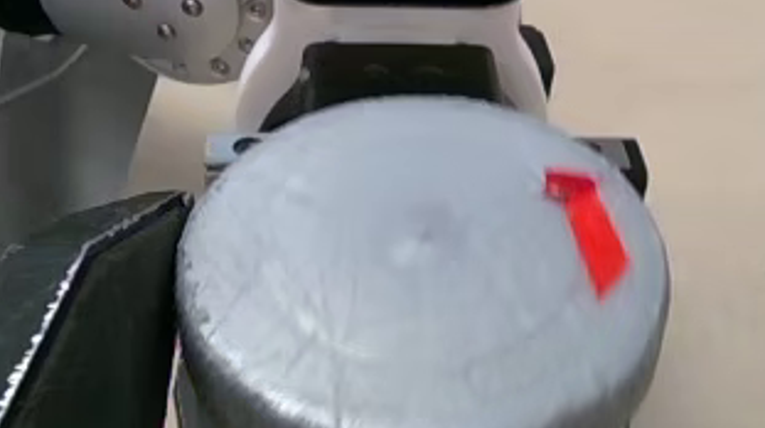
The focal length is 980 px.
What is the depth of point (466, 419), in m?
0.077
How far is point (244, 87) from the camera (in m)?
0.181
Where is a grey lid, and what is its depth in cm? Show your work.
Position in the image: (402, 340)
Edge pixels: (178, 303), (667, 303)
Apparent size = 667 - 178 = 489 px
Real size: about 4.4 cm
Depth = focal length * real size / apparent size = 980 * 4.4 / 489 = 8.8 cm
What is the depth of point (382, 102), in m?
0.108
